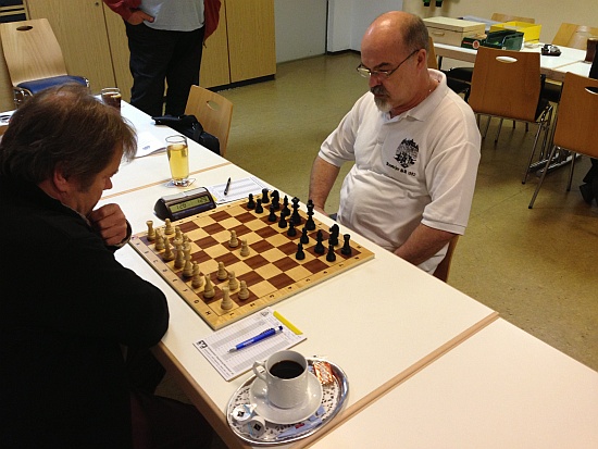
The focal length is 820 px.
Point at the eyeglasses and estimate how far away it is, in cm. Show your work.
Pixel: (382, 73)
Endpoints: (360, 74), (420, 49)
Apparent size = √((420 - 360)² + (74 - 49)²) = 65 px
True size ≈ 16.8 cm
Distance = focal length · true size / apparent size = 820 · 16.8 / 65 = 211.9 cm
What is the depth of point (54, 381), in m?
1.499
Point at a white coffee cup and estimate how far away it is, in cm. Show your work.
Pixel: (284, 378)
Endpoints: (275, 352), (295, 406)
Apparent size = √((295 - 275)² + (406 - 352)²) = 58 px
True size ≈ 9.8 cm
Distance = focal length · true size / apparent size = 820 · 9.8 / 58 = 138.6 cm
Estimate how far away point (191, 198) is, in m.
1.994
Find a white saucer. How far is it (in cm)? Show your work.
Pixel: (286, 413)
Endpoints: (252, 403), (321, 401)
Apparent size = √((321 - 252)² + (403 - 401)²) = 69 px
True size ≈ 11.9 cm
Distance = focal length · true size / apparent size = 820 · 11.9 / 69 = 141.4 cm
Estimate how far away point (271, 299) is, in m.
1.658
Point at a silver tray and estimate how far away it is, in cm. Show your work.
Pixel: (274, 428)
Endpoints: (233, 429), (348, 390)
Apparent size = √((348 - 233)² + (429 - 390)²) = 121 px
True size ≈ 21.4 cm
Distance = focal length · true size / apparent size = 820 · 21.4 / 121 = 145.0 cm
